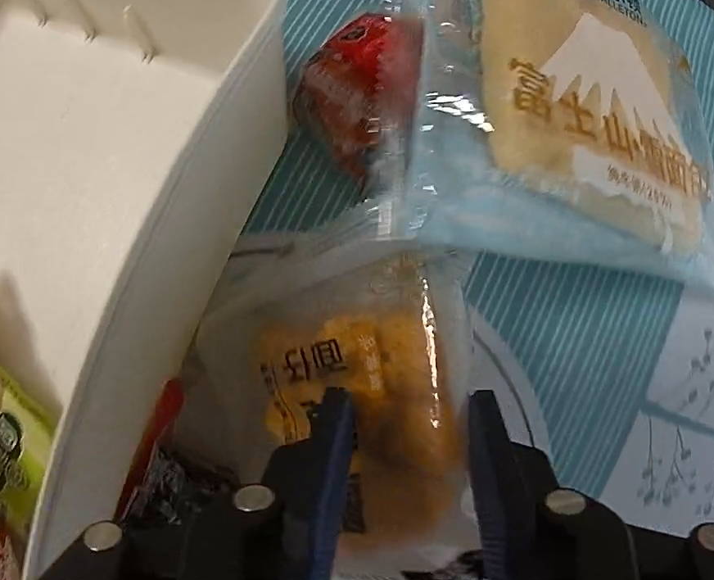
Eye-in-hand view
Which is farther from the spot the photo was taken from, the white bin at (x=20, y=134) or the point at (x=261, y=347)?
white bin at (x=20, y=134)
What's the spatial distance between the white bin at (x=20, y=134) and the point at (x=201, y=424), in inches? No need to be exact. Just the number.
6
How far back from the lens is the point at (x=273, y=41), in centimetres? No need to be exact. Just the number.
11
